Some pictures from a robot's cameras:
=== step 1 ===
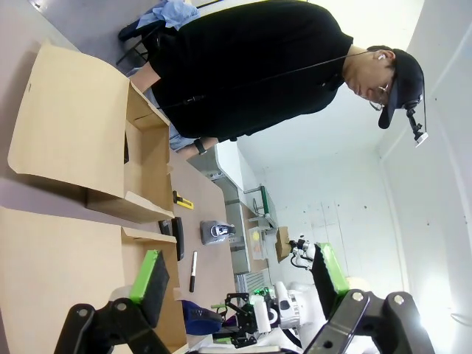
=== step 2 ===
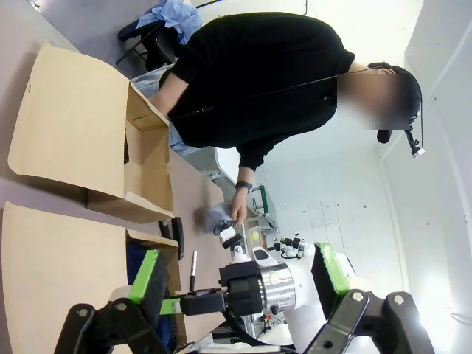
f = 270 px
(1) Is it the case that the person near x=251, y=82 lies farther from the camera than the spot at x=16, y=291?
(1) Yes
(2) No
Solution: 1
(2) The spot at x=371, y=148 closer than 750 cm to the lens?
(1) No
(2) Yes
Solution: 2
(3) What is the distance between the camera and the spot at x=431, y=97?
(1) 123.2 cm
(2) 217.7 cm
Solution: 2
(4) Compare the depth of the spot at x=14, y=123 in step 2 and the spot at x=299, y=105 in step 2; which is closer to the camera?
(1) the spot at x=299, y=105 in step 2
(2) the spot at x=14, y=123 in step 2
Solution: 2
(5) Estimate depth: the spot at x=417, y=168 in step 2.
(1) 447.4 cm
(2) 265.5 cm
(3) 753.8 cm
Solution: 2
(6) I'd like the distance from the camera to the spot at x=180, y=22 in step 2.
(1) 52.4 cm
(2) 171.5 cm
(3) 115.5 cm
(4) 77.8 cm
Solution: 2
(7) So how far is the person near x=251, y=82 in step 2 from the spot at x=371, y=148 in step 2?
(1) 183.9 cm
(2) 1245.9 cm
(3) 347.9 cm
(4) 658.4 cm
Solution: 3
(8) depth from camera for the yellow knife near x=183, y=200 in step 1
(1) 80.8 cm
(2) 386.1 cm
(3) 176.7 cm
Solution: 1
